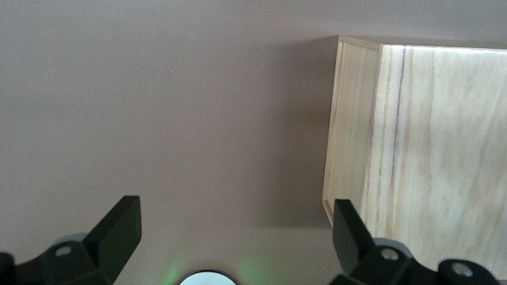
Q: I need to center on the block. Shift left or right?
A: right
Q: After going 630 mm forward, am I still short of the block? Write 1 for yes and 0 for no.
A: 0
